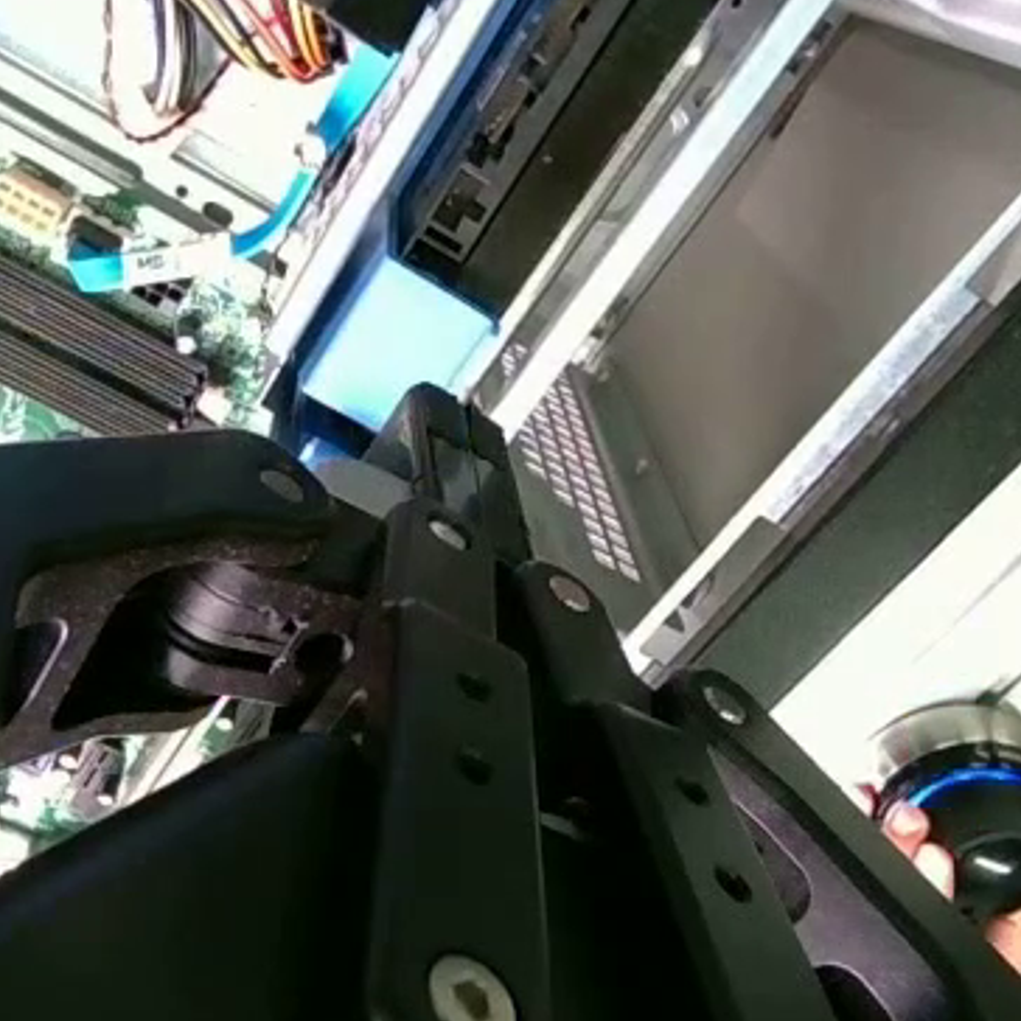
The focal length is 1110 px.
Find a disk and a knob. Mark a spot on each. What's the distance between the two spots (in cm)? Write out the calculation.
Disk: pixel (388, 343), depth: about 17.8 cm
Knob: pixel (977, 806), depth: about 38.9 cm
Gap across the image: about 24.7 cm
Depth gap = 38.9 - 17.8 = 21.1 cm
Total distance = sqrt(gap across the image^2 + depth gap^2) = sqrt(24.7^2 + 21.1^2) = 32.5 cm
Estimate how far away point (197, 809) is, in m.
0.08
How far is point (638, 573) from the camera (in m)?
0.23
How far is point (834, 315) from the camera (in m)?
0.22
